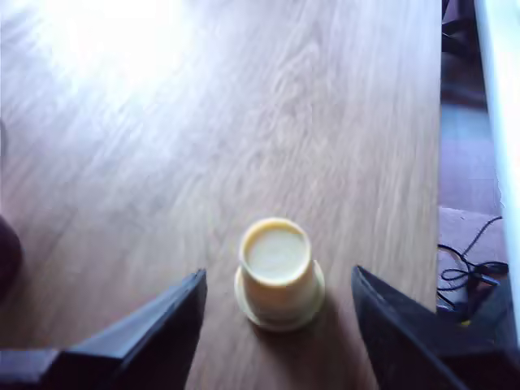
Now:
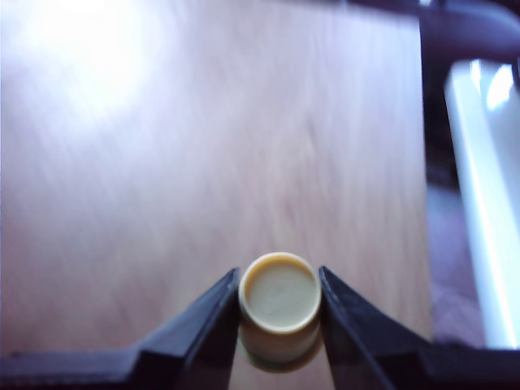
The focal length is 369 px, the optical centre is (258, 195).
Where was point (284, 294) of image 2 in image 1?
moved
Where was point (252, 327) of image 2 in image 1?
on the gripper
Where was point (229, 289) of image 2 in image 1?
on the gripper
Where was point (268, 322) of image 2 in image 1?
moved
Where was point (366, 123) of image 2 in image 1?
out of view
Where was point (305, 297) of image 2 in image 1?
moved
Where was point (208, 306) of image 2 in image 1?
on the gripper
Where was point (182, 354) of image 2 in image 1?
on the gripper
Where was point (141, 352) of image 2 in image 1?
on the gripper
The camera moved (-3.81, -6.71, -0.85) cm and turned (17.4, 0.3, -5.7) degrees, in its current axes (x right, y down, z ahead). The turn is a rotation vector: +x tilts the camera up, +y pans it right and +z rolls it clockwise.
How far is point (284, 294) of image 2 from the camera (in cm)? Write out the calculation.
In image 1: it moved, so can't triangulate
Estimated depth ≈ 11.0 cm
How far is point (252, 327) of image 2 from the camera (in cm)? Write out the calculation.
In image 1: it moves with the camera, so can't triangulate
Estimated depth ≈ 11.0 cm
